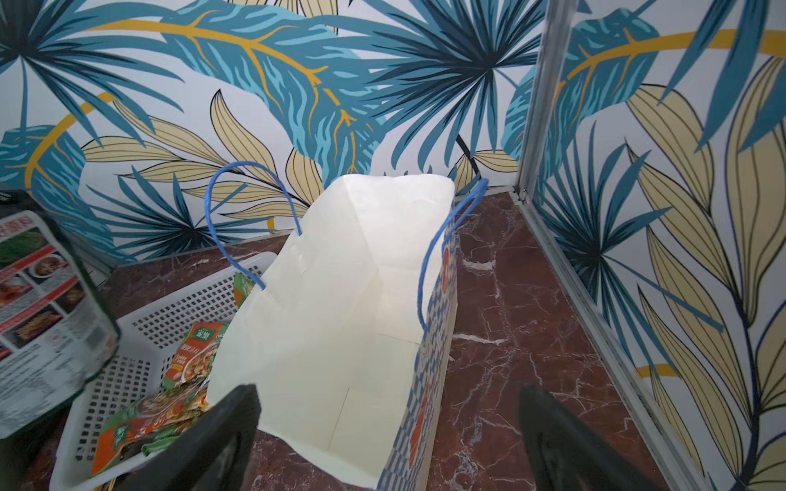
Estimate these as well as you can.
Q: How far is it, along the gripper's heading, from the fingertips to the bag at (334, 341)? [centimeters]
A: 25.0cm.
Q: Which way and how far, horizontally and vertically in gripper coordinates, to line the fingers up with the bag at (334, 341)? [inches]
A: 3.2in left, then 9.0in down.
